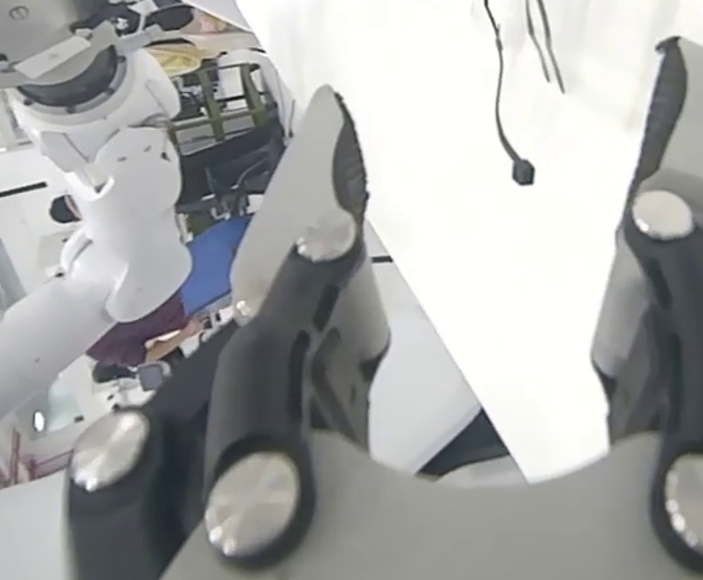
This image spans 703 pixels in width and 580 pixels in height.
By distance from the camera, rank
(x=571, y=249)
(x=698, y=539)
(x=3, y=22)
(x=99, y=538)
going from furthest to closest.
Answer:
(x=3, y=22) > (x=571, y=249) > (x=99, y=538) > (x=698, y=539)

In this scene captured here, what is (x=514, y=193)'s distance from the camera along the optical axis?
0.23 meters

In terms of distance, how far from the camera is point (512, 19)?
18.9 centimetres

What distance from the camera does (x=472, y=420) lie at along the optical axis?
615mm

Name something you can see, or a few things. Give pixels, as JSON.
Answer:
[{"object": "crossing tie", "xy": [520, 167]}]

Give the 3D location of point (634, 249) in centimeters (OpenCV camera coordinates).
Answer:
(3.8, -0.4, 7.7)

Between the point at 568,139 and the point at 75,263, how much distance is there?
643mm

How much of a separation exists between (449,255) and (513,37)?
0.497 feet

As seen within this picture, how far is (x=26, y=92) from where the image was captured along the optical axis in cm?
45.3

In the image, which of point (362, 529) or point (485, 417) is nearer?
point (362, 529)

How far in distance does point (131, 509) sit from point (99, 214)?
22.45 inches

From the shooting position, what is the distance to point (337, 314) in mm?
91

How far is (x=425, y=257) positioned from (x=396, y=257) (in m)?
0.06

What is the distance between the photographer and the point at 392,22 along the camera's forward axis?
30.6 cm

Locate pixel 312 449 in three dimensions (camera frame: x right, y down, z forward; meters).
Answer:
(-0.003, 0.016, 0.077)

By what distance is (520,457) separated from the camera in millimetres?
309

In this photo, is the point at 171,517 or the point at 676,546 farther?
the point at 171,517

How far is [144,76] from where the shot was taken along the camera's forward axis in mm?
502
